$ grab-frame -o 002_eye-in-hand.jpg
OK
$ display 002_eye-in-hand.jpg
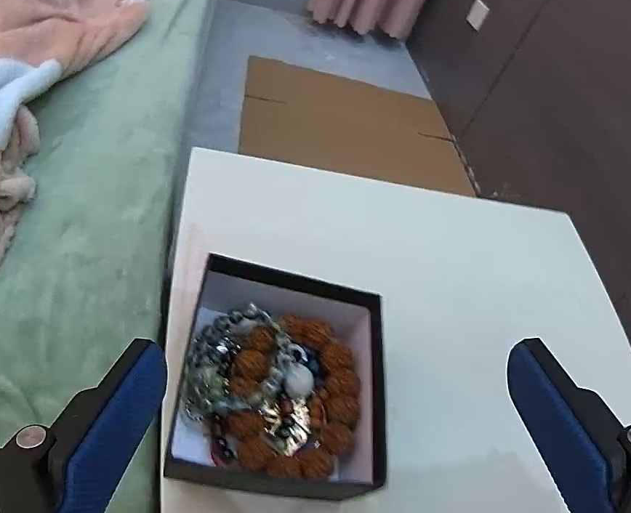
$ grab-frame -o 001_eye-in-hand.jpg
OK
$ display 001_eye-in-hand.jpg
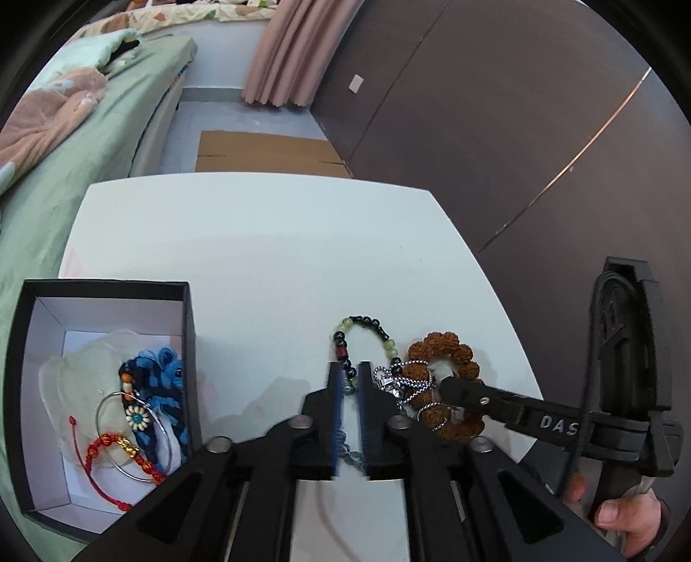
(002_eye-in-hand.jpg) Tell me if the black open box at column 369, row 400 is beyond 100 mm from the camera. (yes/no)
Yes
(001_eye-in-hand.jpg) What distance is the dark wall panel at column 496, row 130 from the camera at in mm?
Roughly 528 mm
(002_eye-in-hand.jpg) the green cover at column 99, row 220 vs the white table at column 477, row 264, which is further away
The white table
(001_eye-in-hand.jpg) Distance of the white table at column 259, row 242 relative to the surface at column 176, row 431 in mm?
Roughly 149 mm
